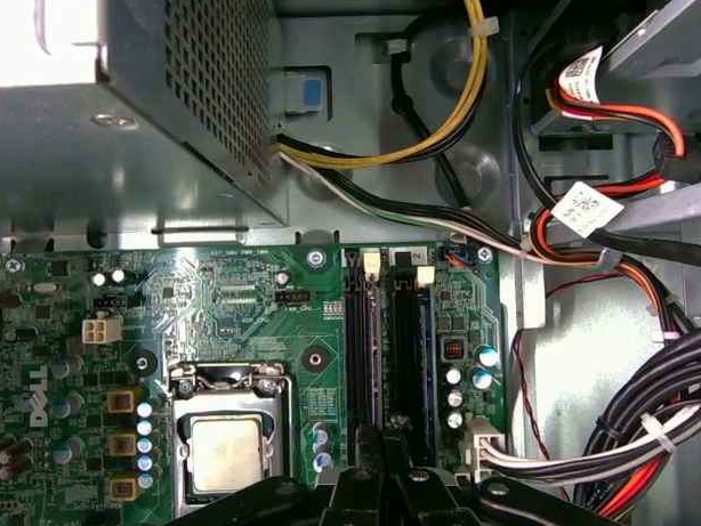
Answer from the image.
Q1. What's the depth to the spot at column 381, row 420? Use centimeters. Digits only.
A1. 18.4

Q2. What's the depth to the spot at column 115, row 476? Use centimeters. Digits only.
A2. 18.9

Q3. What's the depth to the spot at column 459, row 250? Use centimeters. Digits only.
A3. 19.6

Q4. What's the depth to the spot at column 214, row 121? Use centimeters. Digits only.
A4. 10.3

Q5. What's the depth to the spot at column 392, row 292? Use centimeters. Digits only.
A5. 19.0

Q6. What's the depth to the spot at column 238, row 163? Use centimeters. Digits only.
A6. 12.2

